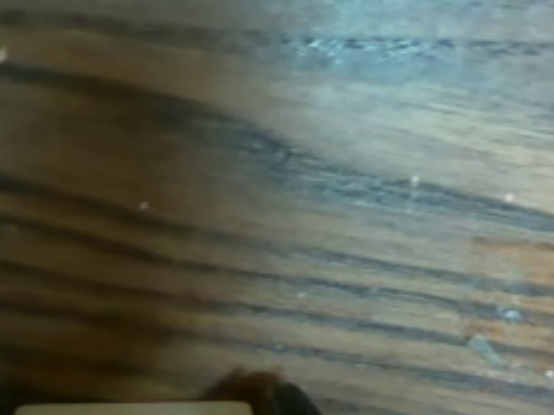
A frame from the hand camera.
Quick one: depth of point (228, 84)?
It's 95 millimeters away.
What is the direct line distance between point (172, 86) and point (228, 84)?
Approximately 7 millimeters.
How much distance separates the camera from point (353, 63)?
Approximately 97 millimeters.
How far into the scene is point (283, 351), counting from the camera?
Roughly 101 millimeters.
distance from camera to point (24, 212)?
93 millimeters from the camera.
